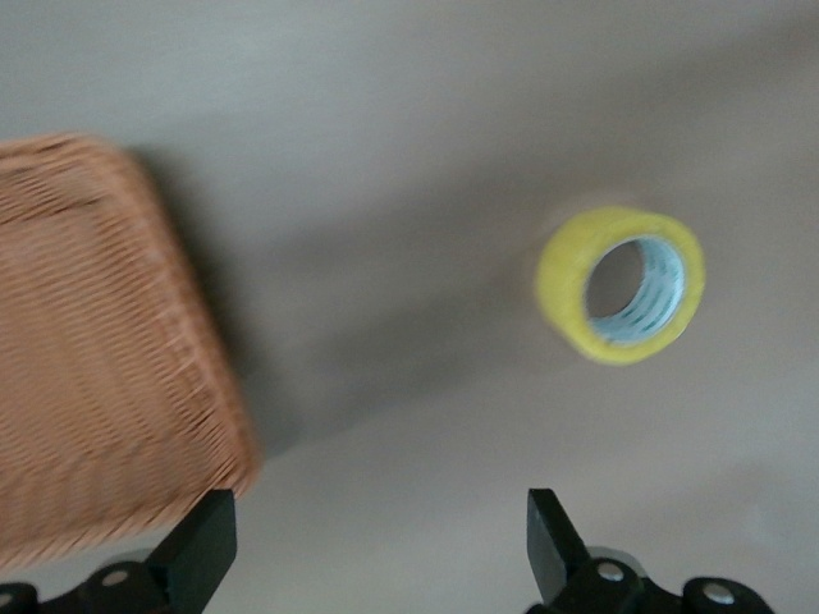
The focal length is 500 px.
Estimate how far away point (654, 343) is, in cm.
35.4
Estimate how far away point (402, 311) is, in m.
0.37
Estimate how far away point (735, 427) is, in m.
0.44
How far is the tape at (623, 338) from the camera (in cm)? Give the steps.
Actual size ≈ 11.4 cm
Edges: (538, 269), (698, 302)
Apparent size = √((698 - 538)² + (302 - 269)²) = 163 px
Distance from the camera = focal length · actual size / apparent size = 500 · 11.4 / 163 = 35.0 cm
